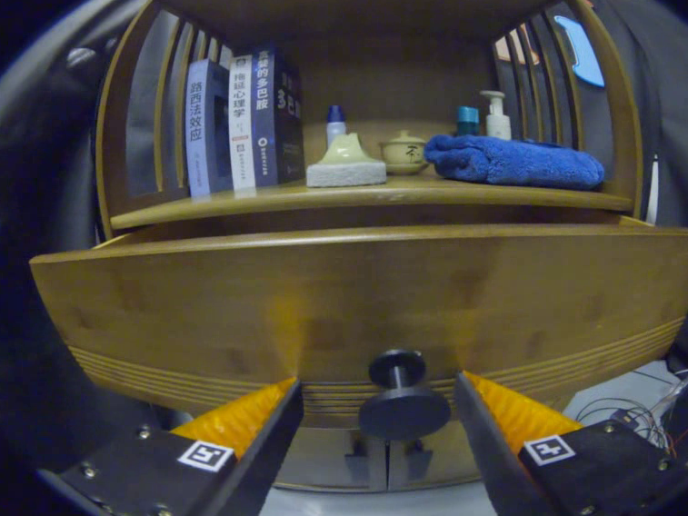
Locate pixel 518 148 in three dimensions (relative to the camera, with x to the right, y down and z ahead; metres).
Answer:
(0.165, -0.126, 0.235)

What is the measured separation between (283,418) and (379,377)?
0.053 meters

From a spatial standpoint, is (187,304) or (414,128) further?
(414,128)

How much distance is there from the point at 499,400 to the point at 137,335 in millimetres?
200

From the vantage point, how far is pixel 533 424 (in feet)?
0.250

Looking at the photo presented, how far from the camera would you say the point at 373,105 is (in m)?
0.503

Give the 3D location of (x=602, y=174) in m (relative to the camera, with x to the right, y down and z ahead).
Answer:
(0.289, -0.116, 0.230)

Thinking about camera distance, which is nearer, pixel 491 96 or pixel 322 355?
pixel 322 355

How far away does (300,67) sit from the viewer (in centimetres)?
47.5

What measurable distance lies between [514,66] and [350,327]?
1.956ft

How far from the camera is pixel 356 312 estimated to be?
12.9 centimetres

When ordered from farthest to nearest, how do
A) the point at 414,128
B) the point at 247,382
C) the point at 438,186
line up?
the point at 414,128 → the point at 438,186 → the point at 247,382

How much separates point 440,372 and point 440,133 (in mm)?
532

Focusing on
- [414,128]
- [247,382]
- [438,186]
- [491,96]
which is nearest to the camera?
[247,382]

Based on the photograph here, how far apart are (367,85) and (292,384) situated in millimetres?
582

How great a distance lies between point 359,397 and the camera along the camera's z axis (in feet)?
0.466

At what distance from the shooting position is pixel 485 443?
0.079 metres

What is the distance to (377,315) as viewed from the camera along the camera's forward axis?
129mm

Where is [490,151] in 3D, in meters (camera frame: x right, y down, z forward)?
(0.133, -0.117, 0.238)

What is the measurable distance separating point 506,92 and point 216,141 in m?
0.537

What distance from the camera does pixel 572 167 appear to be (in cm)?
23.0

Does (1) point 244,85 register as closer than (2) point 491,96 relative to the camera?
Yes

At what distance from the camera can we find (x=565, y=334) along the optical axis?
132mm
